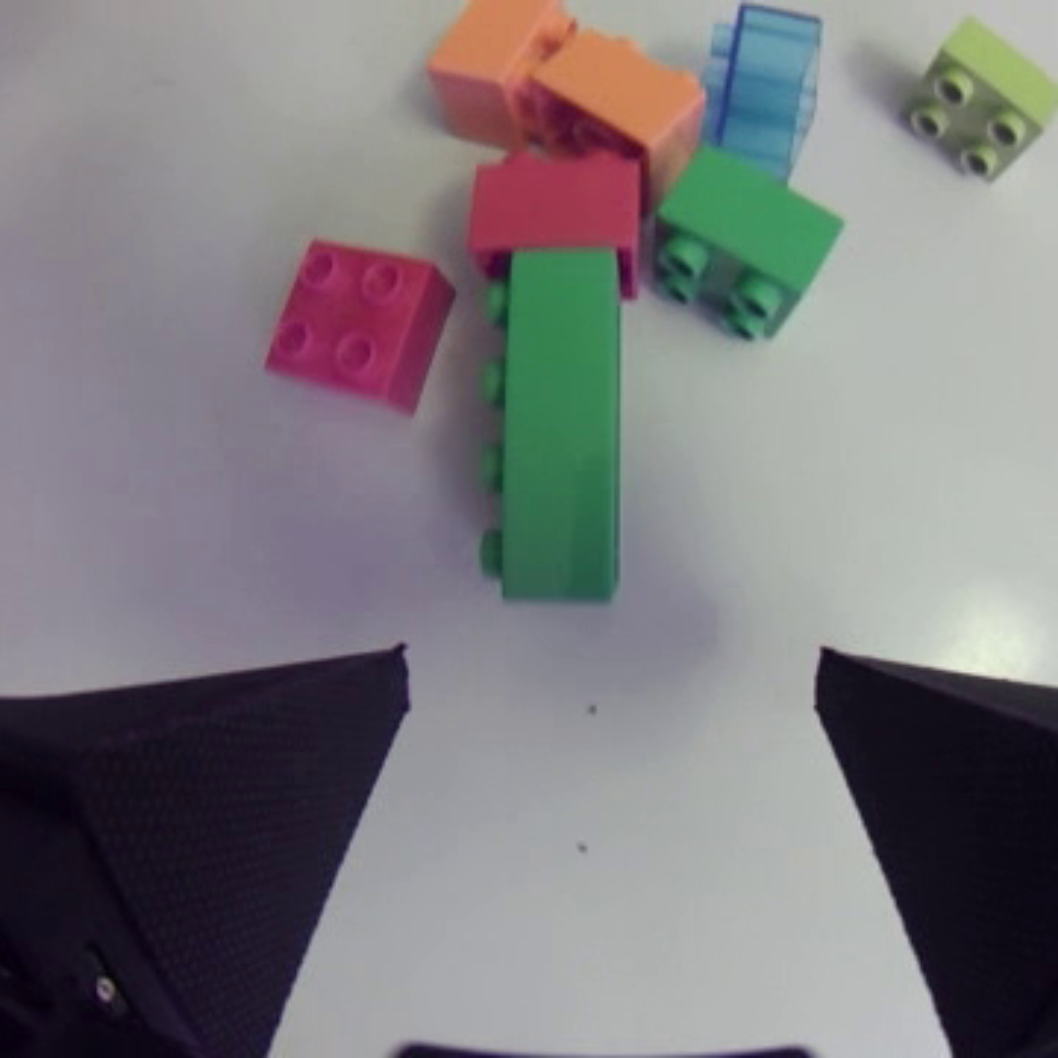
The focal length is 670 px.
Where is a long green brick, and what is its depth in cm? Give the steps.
Location: (551, 383)
Endpoints: (549, 251), (549, 598)
Size in pixels = 598 − 251 = 347 px
Actual size ≈ 6.1 cm
Depth = focal length × actual size / size in pixels = 670 × 6.1 / 347 = 11.8 cm
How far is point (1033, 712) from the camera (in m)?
0.060
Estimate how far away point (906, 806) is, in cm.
8.0
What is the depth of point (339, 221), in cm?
14.8
